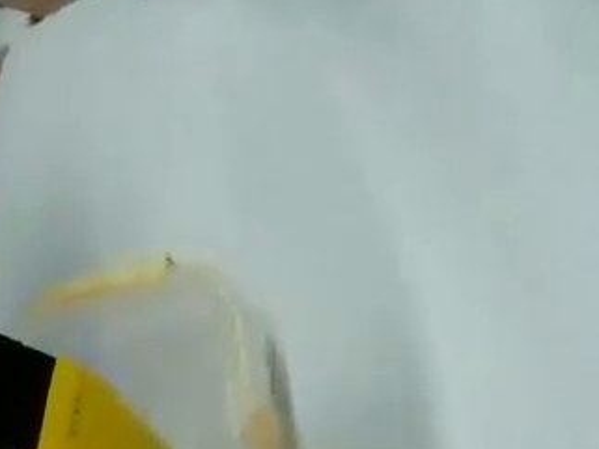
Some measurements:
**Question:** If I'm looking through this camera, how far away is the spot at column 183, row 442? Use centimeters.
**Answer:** 16.9 centimeters

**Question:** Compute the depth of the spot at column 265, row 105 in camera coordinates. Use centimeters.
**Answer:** 26.6 centimeters

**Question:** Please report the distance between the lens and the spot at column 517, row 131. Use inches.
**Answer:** 9.4 inches

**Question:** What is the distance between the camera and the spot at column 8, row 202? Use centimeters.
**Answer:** 26.4 centimeters

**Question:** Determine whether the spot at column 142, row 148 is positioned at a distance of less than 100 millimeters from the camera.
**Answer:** no

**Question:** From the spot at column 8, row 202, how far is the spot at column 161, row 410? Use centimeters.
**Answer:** 22.6 centimeters

